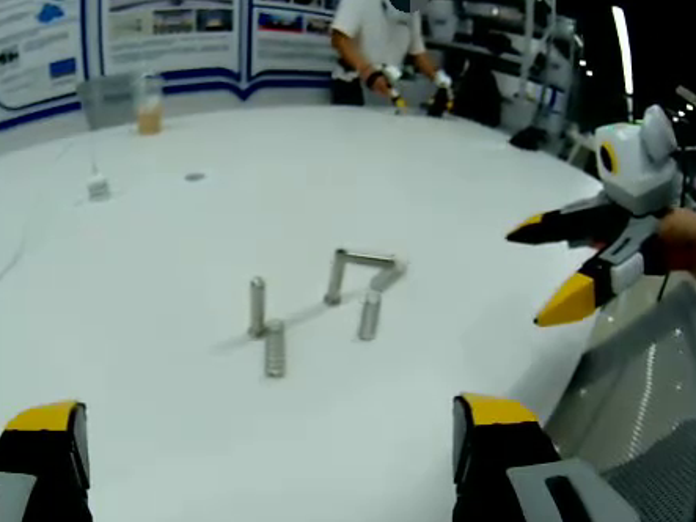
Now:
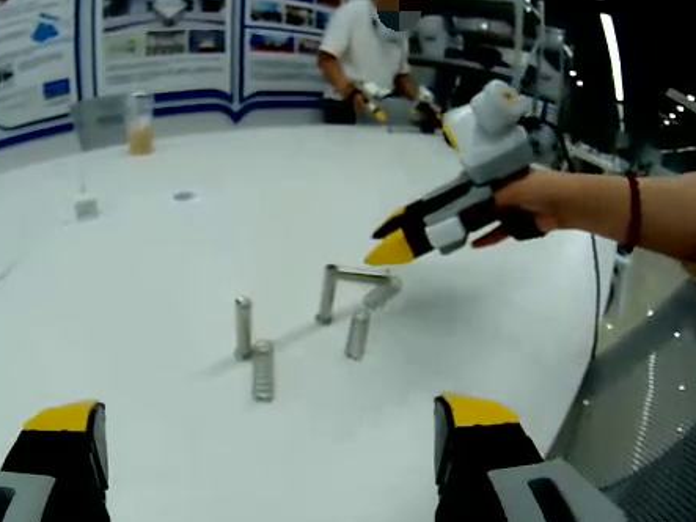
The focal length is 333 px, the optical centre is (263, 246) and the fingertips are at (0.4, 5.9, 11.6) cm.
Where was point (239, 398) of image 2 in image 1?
[250, 375]
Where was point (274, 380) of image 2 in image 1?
[285, 358]
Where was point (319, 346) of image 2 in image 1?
[330, 326]
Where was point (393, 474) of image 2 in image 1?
[399, 453]
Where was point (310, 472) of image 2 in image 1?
[319, 446]
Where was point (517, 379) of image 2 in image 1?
[518, 366]
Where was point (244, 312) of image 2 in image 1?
[258, 292]
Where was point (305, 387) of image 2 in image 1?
[316, 365]
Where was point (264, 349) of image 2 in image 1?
[276, 328]
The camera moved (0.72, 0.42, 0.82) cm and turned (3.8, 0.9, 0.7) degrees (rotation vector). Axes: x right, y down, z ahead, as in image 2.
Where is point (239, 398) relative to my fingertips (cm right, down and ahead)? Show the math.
Same point in image 1: (250, 375)
Lens distortion: too large to triangulate
Depth by eye ≈ 22.6 cm
Right of the camera ≈ -1.8 cm
Down from the camera ≈ 11.1 cm
Offset = (right, down, depth) - fingertips = (-1.8, 11.1, 22.6) - (0.4, 5.9, 11.6) = (-2.2, 5.2, 11.0) cm
Between the fingers? no
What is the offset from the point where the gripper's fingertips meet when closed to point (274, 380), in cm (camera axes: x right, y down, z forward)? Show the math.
Same point in image 1: (285, 358)
Lens distortion: small
Without the rotation = (285, 358) rotated by (-3.8, -0.9, -0.7) degrees = (282, 383)
Shift in x = 282 - 274 = 8 px, too small to triangulate
Depth by eye ≈ 23.9 cm
Right of the camera ≈ 0.8 cm
Down from the camera ≈ 10.2 cm
Offset = (right, down, depth) - fingertips = (0.8, 10.2, 23.9) - (0.4, 5.9, 11.6) = (0.4, 4.3, 12.3) cm
Between the fingers? no
